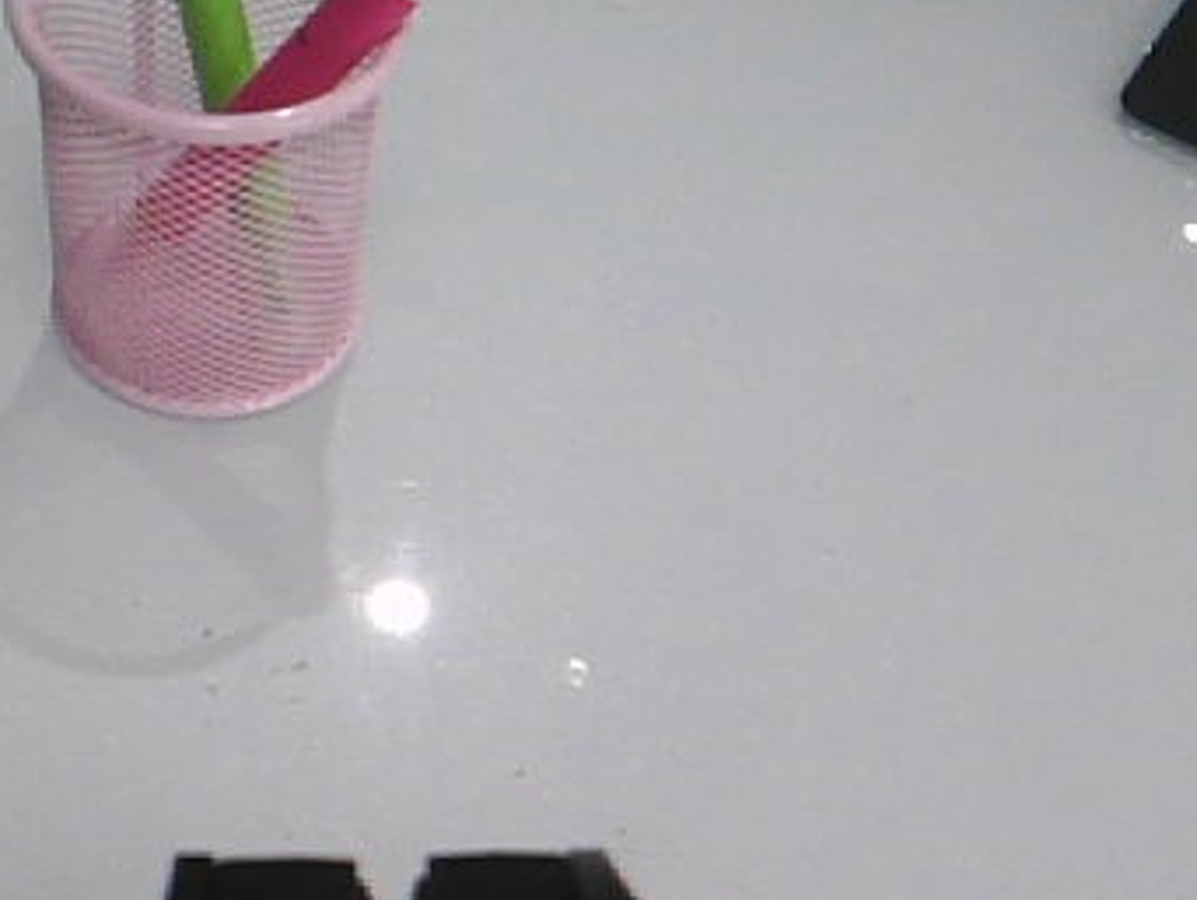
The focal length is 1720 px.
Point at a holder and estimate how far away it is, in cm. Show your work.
Location: (208, 211)
Edge pixels: (43, 115), (369, 178)
Span in pixels = √((369 − 43)² + (178 − 115)²) = 332 px
Real span ≈ 7.6 cm
Distance = focal length × real span / span in pixels = 1720 × 7.6 / 332 = 39.4 cm
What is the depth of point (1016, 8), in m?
0.57
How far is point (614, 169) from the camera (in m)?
0.51
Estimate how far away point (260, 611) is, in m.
0.41
